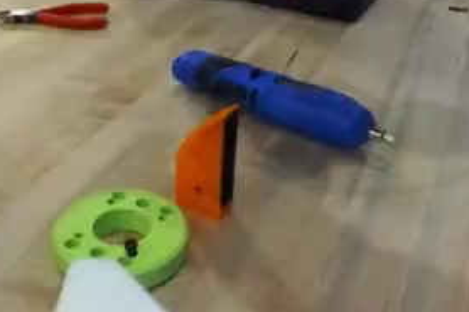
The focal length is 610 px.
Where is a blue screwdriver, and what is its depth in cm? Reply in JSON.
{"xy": [306, 108], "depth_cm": 52.5}
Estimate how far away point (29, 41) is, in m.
0.692
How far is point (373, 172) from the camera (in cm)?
51.4
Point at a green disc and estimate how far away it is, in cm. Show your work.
Location: (115, 218)
Endpoints: (56, 220), (186, 248)
Size in pixels = √((186 - 56)² + (248 - 220)²) = 133 px
True size ≈ 9.0 cm
Distance = focal length · true size / size in pixels = 610 · 9.0 / 133 = 41.3 cm
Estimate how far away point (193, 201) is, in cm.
45.4
